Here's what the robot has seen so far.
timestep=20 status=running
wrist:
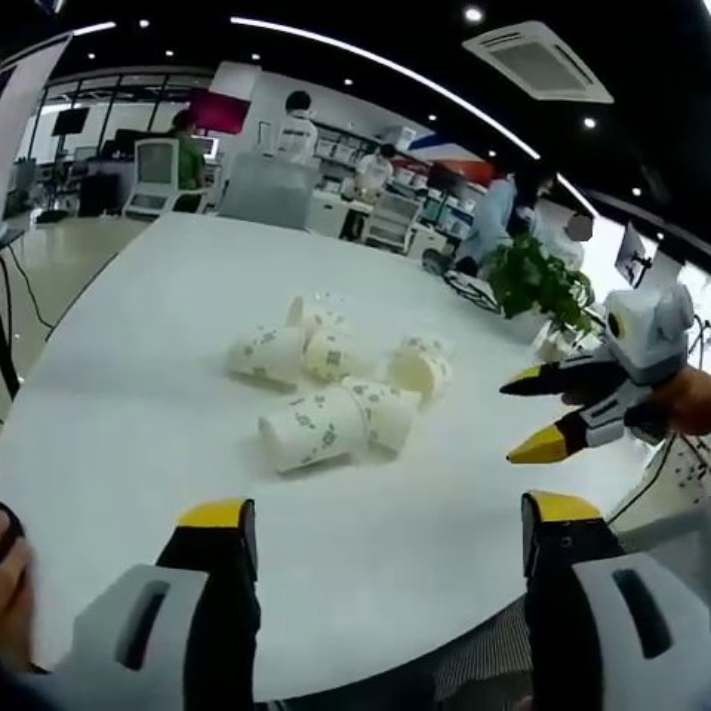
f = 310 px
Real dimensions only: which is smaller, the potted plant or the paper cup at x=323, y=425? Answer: the paper cup
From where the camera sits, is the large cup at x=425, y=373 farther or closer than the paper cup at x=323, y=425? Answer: farther
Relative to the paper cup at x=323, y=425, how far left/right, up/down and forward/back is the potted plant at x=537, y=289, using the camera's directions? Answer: right 479 millimeters, up 247 millimeters, forward 540 millimeters
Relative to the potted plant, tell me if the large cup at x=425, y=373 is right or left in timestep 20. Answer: left
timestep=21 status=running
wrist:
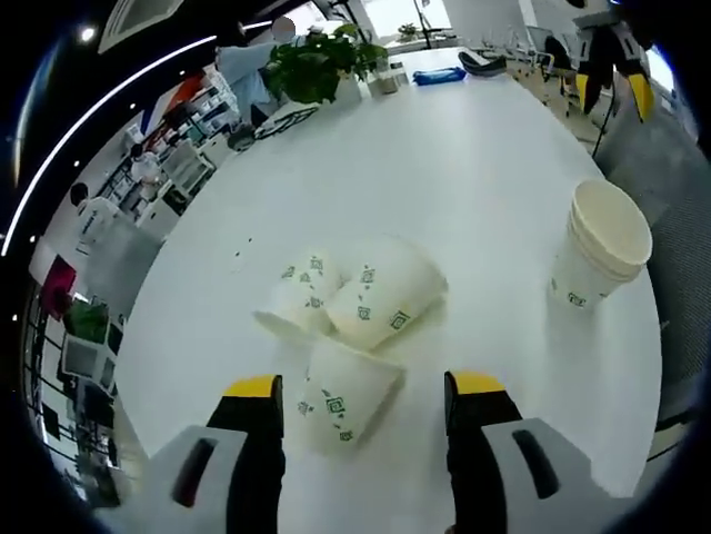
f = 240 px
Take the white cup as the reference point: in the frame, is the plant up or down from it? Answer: up
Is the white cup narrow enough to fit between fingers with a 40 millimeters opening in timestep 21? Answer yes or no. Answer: no
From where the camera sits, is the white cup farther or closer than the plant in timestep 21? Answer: closer
